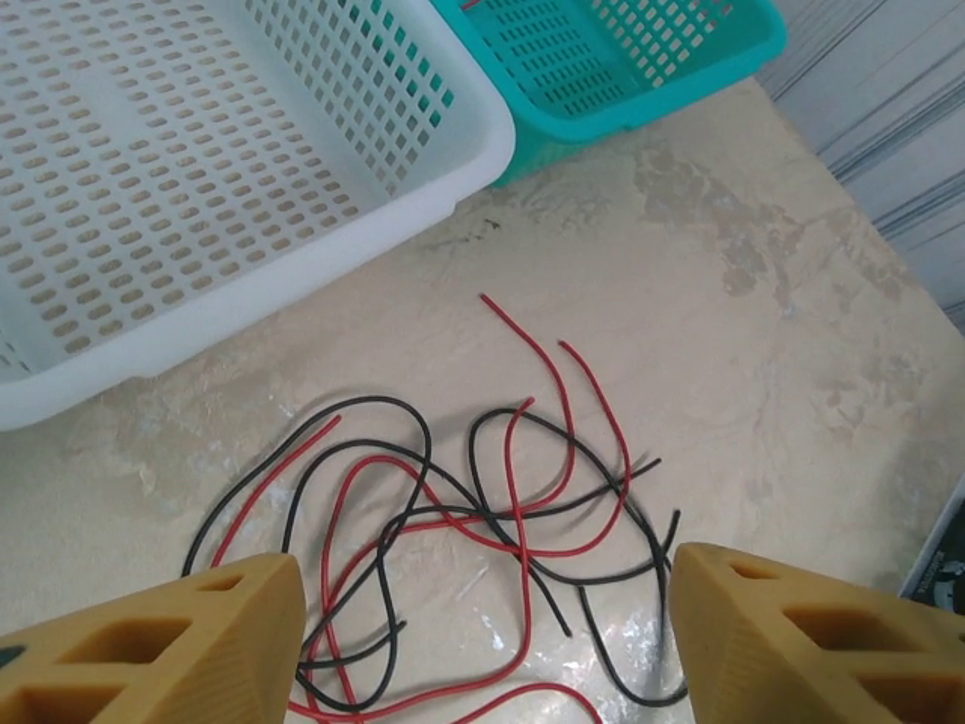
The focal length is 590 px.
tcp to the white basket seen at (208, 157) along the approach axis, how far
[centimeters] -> 27.4cm.
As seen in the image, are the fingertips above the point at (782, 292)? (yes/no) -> No.
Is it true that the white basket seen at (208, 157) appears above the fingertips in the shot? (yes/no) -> Yes.
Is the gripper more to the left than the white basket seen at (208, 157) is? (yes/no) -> No.
